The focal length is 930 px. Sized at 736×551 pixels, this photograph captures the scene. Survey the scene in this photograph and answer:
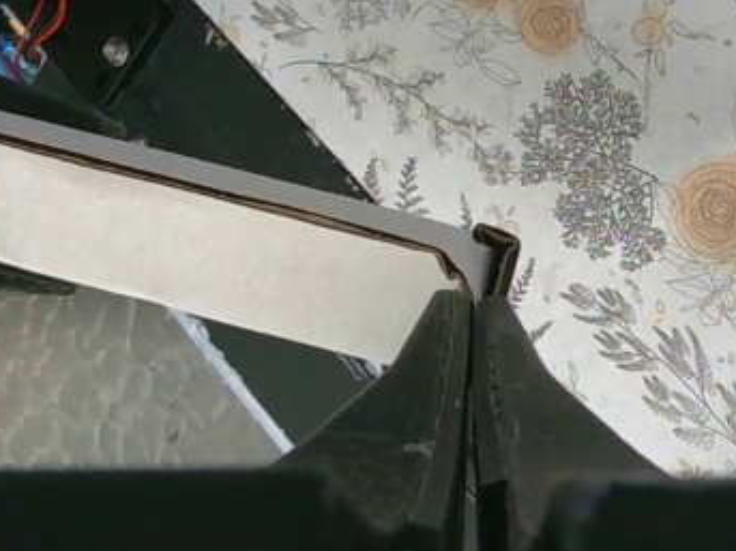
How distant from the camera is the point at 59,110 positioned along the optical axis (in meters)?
0.183

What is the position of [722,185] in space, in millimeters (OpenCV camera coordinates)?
(140, -35, 352)

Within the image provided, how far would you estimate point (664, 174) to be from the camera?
0.363 meters

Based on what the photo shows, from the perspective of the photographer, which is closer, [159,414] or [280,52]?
[280,52]

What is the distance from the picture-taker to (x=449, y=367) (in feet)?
0.351

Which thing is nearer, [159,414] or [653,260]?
[653,260]

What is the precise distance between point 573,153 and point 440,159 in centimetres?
6.3

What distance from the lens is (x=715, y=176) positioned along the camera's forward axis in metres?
0.353

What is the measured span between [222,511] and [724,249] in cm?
35.3

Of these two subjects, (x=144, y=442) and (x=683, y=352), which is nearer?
(x=683, y=352)

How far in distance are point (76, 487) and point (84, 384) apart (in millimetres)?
535

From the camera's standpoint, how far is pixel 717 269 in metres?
0.358

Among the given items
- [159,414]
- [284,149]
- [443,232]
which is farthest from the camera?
[159,414]

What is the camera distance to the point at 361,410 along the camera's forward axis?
0.096 metres

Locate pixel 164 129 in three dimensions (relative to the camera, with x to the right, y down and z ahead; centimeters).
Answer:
(-10.4, -7.6, 49.1)

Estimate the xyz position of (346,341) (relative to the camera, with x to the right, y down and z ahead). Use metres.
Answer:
(-0.003, 0.011, 0.160)

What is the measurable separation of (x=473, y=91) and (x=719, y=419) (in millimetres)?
173

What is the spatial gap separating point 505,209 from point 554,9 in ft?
0.289

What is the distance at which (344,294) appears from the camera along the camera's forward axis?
15.7cm

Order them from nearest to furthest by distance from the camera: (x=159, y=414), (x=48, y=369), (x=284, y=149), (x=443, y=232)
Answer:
(x=443, y=232)
(x=284, y=149)
(x=159, y=414)
(x=48, y=369)

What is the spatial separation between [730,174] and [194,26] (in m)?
0.275

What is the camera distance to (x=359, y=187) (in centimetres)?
43.7

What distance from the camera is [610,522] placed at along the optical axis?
33 mm
